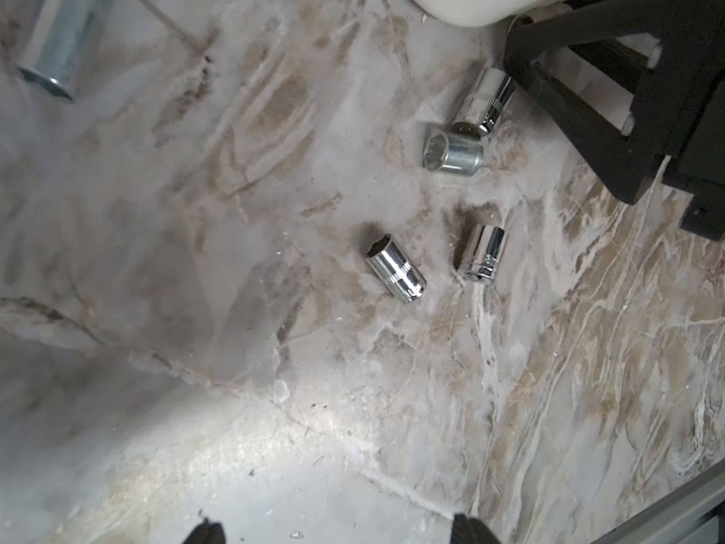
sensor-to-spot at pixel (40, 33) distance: 111 millimeters
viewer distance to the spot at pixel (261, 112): 153 millimeters
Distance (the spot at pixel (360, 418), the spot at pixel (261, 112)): 117 millimeters
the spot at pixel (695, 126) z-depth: 137 millimeters
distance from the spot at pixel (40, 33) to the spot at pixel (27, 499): 124 millimeters
